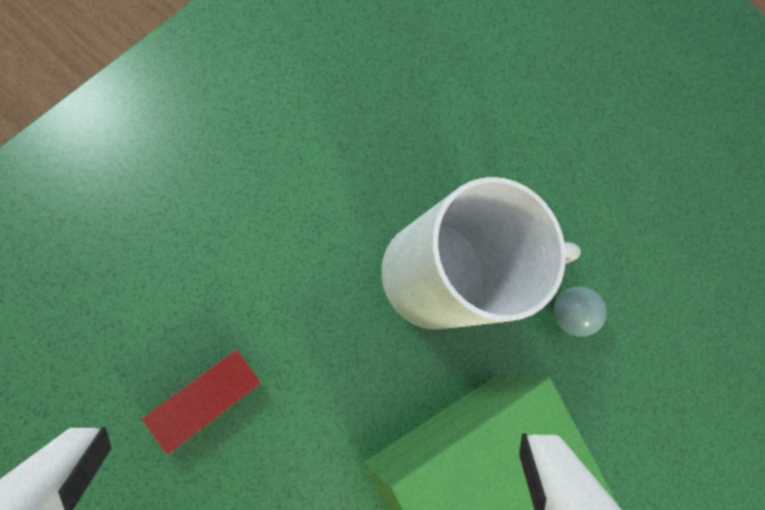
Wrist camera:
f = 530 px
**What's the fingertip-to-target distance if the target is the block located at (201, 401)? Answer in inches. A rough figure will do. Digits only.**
10

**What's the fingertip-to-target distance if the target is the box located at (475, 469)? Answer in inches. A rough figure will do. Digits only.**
10

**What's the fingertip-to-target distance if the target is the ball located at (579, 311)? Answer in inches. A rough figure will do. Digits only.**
14

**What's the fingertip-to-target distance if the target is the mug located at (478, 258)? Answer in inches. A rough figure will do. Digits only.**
13

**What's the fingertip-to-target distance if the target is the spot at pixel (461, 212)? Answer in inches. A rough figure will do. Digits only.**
12

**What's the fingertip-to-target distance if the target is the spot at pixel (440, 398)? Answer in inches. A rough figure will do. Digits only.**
12

